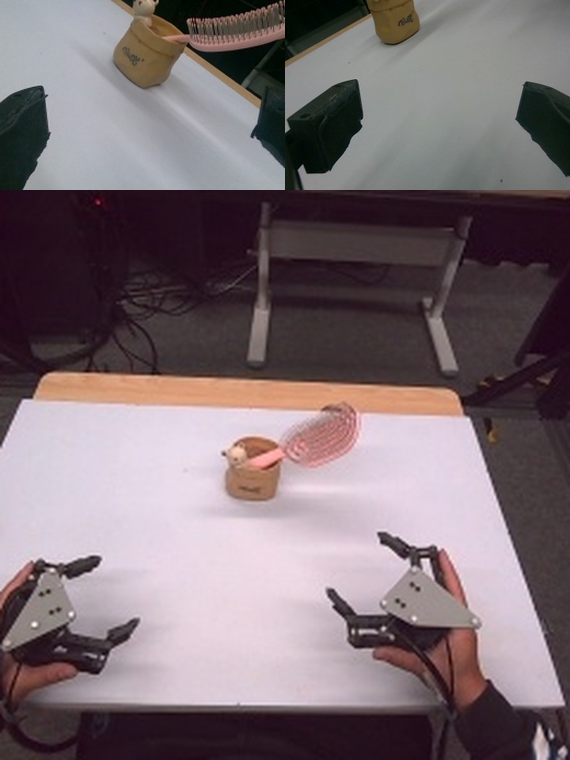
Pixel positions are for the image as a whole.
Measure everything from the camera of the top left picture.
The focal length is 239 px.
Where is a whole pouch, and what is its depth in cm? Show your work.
Location: (146, 56)
Edges: (125, 33), (180, 55)
Span in the image = sqrt((180 - 125)^2 + (55 - 33)^2) = 59 px
Physical span ≈ 7.7 cm
Depth = focal length * physical span / span in the image = 239 * 7.7 / 59 = 31.2 cm
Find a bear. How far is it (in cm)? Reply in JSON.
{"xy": [144, 8], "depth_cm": 29.3}
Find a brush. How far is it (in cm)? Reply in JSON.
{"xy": [251, 25], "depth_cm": 22.3}
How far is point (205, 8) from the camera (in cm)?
195.7
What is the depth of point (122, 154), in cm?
22.1
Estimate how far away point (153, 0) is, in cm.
30.2
